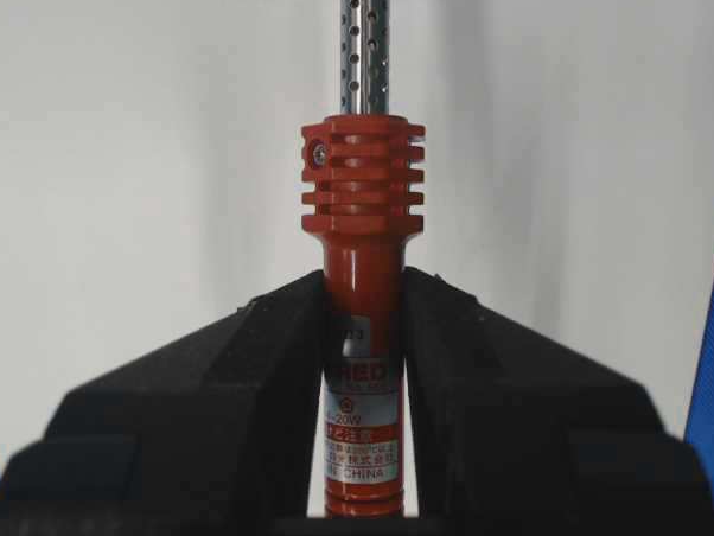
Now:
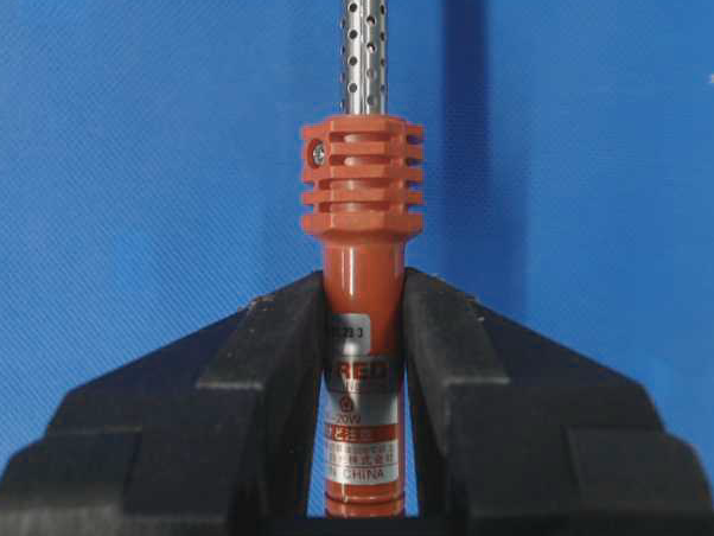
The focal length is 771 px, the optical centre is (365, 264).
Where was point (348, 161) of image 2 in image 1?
moved
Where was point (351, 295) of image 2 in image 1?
moved
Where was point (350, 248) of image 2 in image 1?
moved
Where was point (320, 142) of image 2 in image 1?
moved
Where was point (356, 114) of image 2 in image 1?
moved
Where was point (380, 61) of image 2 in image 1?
moved
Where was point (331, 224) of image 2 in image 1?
moved
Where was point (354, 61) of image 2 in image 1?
moved
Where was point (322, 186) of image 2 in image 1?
moved
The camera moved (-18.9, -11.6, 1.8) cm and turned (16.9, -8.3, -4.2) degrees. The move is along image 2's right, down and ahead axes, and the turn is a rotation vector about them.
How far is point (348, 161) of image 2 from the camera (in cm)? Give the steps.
Match in image 1: it moved, so can't triangulate
Depth by eye: about 14.8 cm
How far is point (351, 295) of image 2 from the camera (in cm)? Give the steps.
Match in image 1: it moved, so can't triangulate
Depth by eye: about 15.0 cm
